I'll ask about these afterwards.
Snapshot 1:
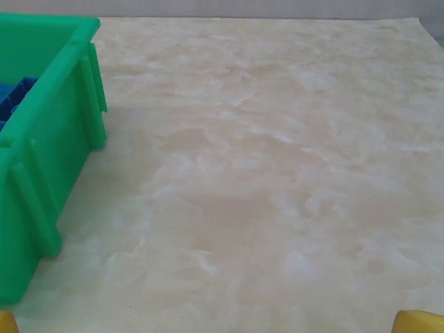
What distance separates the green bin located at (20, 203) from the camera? 6.2 inches.
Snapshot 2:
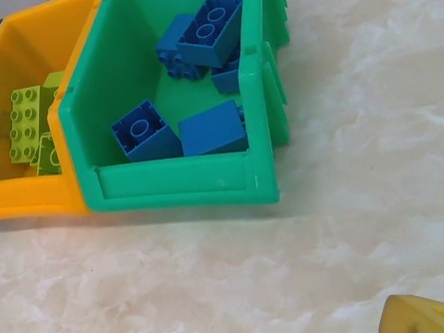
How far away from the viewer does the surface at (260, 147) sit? 7.7 inches.
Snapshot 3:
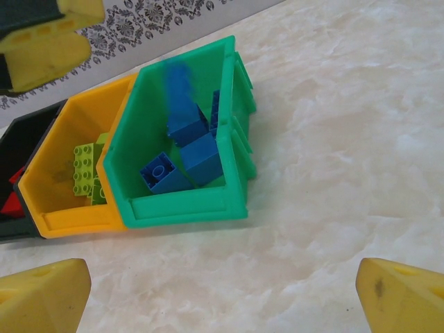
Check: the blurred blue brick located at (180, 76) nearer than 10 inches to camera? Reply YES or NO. NO.
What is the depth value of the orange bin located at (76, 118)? 14.3 inches.
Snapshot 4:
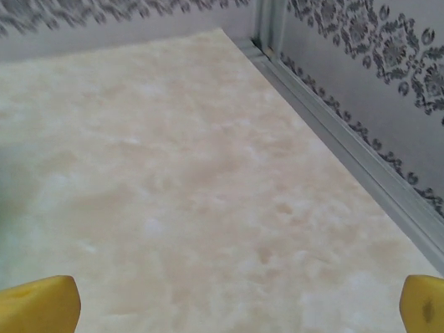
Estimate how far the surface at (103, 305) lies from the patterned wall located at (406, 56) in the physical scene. 13.6 inches.
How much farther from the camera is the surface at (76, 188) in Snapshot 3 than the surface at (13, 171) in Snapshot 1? 7.5 inches.
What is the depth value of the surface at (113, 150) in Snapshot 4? 12.9 inches.
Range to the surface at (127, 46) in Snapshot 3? 19.4 inches.
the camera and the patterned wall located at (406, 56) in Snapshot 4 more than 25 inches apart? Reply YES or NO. NO.
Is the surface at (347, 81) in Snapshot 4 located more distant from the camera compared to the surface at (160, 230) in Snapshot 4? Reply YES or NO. YES.
